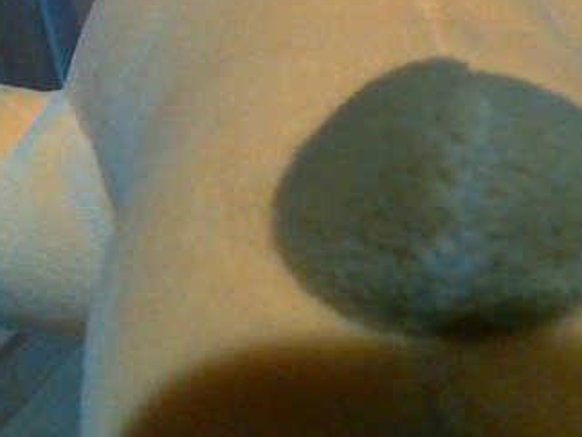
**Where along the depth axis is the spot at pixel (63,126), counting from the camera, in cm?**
11.0 cm

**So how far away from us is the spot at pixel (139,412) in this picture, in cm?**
8.1 cm

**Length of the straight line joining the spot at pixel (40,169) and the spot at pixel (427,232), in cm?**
6.5 cm

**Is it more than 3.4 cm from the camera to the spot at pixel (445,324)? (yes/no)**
yes

